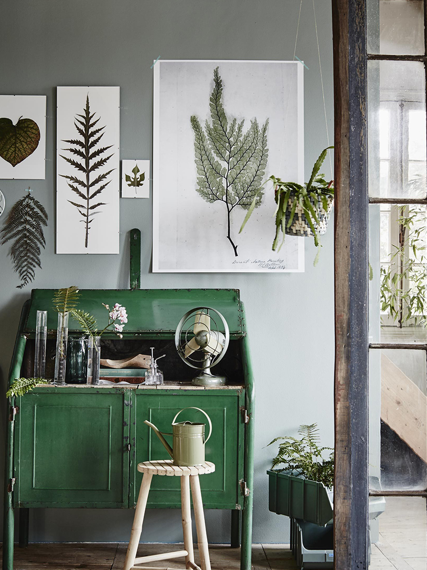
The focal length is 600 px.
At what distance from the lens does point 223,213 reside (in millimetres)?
3444

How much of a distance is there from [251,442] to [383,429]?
1.07 m

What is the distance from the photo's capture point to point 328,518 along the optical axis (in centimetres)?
292

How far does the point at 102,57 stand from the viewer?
3.46 m

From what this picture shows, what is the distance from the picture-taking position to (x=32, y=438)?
2.93 m

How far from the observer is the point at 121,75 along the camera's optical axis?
3.46 meters

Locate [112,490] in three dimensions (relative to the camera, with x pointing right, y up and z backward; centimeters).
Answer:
(-49, -100, -294)

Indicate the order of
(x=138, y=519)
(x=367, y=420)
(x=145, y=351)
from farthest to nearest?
1. (x=145, y=351)
2. (x=138, y=519)
3. (x=367, y=420)

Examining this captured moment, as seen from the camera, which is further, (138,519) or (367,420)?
(138,519)

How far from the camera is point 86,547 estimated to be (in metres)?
3.28

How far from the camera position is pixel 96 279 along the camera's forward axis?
3446 mm

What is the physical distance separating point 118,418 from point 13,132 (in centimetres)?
174

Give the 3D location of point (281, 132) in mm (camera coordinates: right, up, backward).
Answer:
(394, 883, -3463)

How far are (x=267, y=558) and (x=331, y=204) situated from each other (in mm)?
1885

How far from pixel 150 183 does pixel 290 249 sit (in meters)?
0.89

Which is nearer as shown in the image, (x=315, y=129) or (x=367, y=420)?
(x=367, y=420)

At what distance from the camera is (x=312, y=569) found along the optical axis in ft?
10.0

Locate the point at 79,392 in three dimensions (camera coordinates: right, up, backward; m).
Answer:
(-0.66, -0.53, -2.95)

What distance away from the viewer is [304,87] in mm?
3489

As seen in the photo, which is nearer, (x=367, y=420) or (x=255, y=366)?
(x=367, y=420)

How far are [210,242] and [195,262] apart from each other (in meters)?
0.15

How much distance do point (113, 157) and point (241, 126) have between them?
0.76m

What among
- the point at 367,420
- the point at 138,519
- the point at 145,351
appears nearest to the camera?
the point at 367,420
